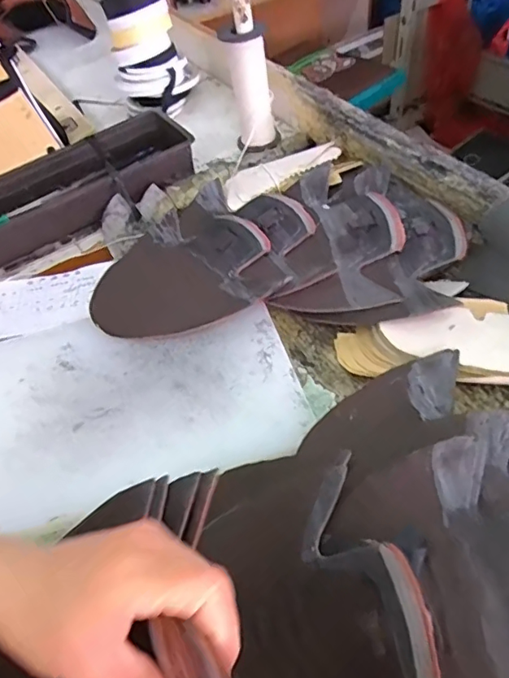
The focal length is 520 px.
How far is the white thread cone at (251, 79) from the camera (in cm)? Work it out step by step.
Endpoints: (232, 27), (253, 152)
Real span ~ 15.7 cm
Apparent span = sqrt((253 - 232)**2 + (152 - 27)**2) = 127 px
Distance from the camera = focal length * real span / apparent span = 520 * 15.7 / 127 = 64.3 cm
